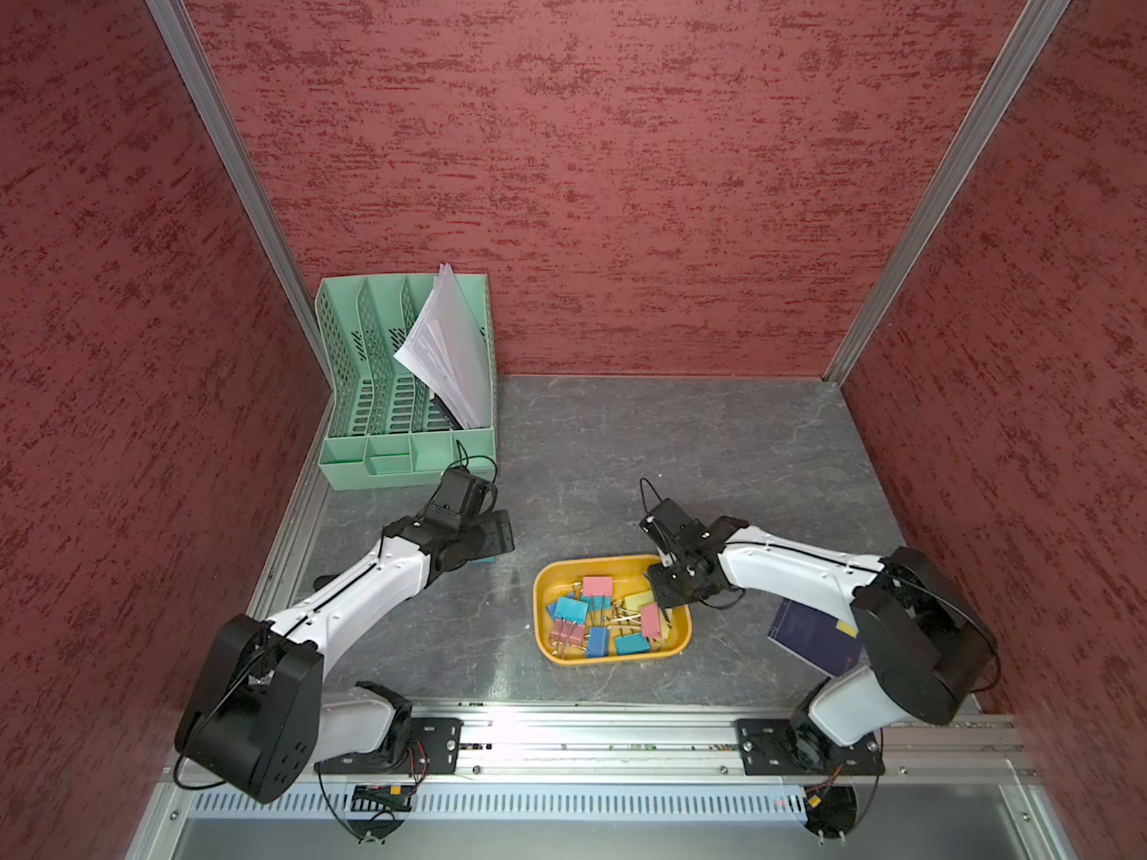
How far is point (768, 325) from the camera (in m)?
1.154
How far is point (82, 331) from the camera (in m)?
0.607
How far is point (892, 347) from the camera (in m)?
1.066
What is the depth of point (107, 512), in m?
0.640
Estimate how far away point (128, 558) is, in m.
0.670
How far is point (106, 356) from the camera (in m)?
0.638
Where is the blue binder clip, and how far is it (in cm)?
(598, 637), 83.5 cm
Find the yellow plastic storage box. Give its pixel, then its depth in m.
(586, 608), 0.838 m
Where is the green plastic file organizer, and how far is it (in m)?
(411, 359), 0.901 m
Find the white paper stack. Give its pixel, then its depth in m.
(447, 348), 0.958 m
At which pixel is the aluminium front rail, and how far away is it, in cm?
(672, 745), 76.9 cm
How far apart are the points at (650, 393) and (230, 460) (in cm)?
84.8
